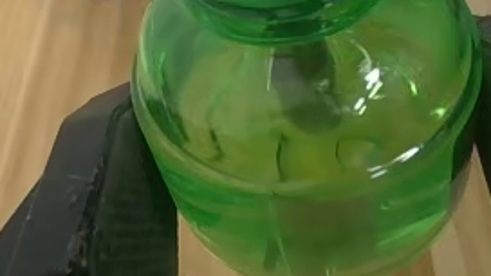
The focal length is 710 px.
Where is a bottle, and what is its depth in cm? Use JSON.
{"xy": [304, 91], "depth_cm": 7.6}
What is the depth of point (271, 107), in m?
0.08
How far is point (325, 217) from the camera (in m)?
0.08
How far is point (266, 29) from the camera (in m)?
0.07
